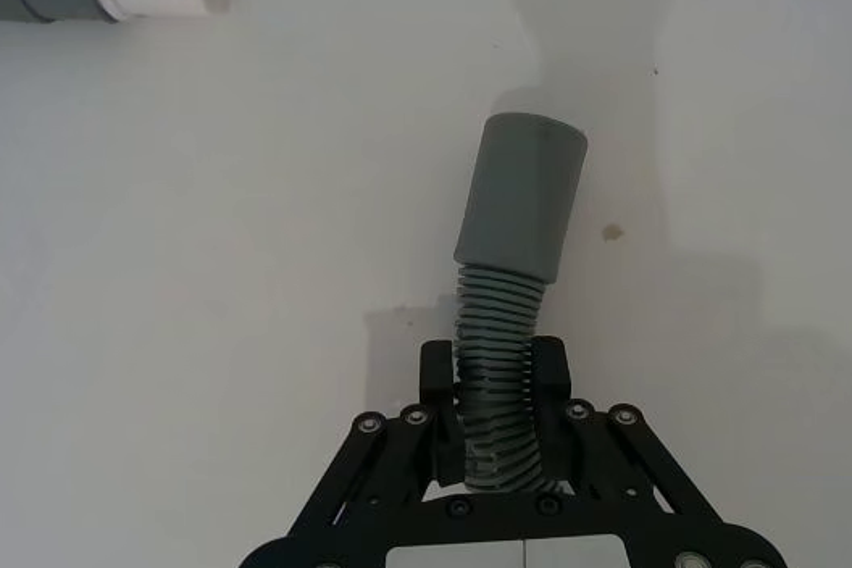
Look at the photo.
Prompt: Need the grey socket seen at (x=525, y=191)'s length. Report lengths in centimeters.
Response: 4.2 cm

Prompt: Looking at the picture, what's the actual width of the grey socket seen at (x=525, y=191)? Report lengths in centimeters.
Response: 2.8 cm

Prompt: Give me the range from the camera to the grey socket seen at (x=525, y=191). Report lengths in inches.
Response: 6.7 in

